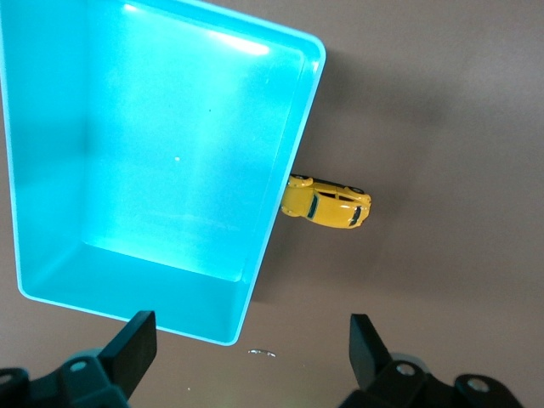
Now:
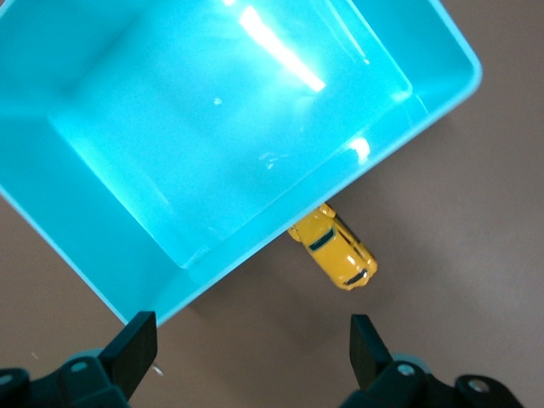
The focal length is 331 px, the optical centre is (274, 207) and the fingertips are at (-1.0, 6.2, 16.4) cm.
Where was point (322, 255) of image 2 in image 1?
[319, 217]
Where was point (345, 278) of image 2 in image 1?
[350, 219]
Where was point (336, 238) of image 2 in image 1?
[321, 199]
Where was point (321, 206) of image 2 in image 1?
[297, 183]
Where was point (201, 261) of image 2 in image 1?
[245, 269]
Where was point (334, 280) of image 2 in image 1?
[343, 227]
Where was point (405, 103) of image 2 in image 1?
[303, 67]
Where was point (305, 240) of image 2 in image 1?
[301, 213]
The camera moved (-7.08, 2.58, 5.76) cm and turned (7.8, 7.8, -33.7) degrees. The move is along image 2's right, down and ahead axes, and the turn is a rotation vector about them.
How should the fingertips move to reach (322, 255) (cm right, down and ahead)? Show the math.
In image 1: (319, 217)
Lens distortion: small
Corrected for the turn = (319, 217) rotated by (-7.8, -7.8, 33.7) degrees = (250, 271)
Parallax in x = 250 - 322 = -72 px
Pixels from centre = 250 - 274 = -24 px
Depth = (focal length * move right - pixels from centre * move ahead) / parallax = (331 * (-7.08) - (-24) * 5.76) / (-72) = (-2343.48 - (-138.24)) / (-72) = -2205.24 / (-72) = 30.6 cm
Right of the camera = (x - centre x) * depth / focal length = (322 - 274) * 30.6 / 331 = 4.4 cm
Down from the camera = (y - centre y) * depth / focal length = (255 - 207) * 30.6 / 331 = 4.4 cm
From the fingertips = (right, down, depth) - fingertips = (4.4, 4.4, 30.6) - (-1.0, 6.2, 16.4) = (5.4, -1.8, 14.2) cm
Would the fingertips close on that exact spot? no
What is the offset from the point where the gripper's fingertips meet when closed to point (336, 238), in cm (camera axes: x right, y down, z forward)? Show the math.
In image 1: (321, 199)
Lens distortion: small
Corrected for the turn = (321, 199) rotated by (-7.8, -7.8, 33.7) degrees = (262, 256)
Parallax in x = 262 - 336 = -74 px
Pixels from centre = 262 - 274 = -12 px
Depth = (focal length * move right - pixels from centre * move ahead) / parallax = (331 * (-7.08) - (-12) * 5.76) / (-74) = (-2343.48 - (-69.12)) / (-74) = -2274.36 / (-74) = 30.7 cm
Right of the camera = (x - centre x) * depth / focal length = (336 - 274) * 30.7 / 331 = 5.8 cm
Down from the camera = (y - centre y) * depth / focal length = (238 - 207) * 30.7 / 331 = 2.9 cm
From the fingertips = (right, down, depth) - fingertips = (5.8, 2.9, 30.7) - (-1.0, 6.2, 16.4) = (6.8, -3.3, 14.3) cm
Would the fingertips close on that exact spot? no
